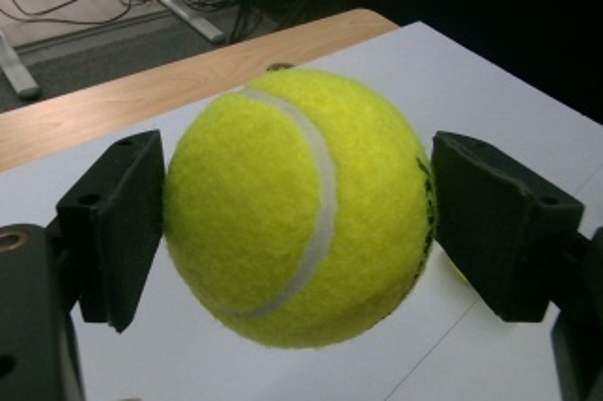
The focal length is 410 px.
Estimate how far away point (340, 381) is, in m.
0.245
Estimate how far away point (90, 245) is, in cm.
7.5
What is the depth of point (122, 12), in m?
1.872
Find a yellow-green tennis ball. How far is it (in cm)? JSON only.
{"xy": [299, 207], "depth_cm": 8.0}
